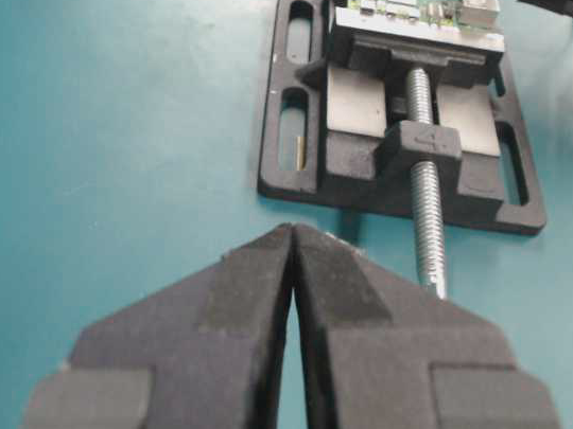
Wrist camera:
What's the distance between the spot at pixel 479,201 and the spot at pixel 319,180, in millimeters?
Estimated: 86 millimeters.
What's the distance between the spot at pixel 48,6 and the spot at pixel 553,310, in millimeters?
Estimated: 364 millimeters.
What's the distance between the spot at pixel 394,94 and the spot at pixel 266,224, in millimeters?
Estimated: 122 millimeters.
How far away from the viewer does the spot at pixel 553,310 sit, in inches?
14.2 inches, roughly.
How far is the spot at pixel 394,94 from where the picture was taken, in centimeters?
Roughly 41.5 centimeters from the viewpoint.
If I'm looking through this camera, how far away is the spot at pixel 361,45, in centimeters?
Maybe 39.4 centimeters.
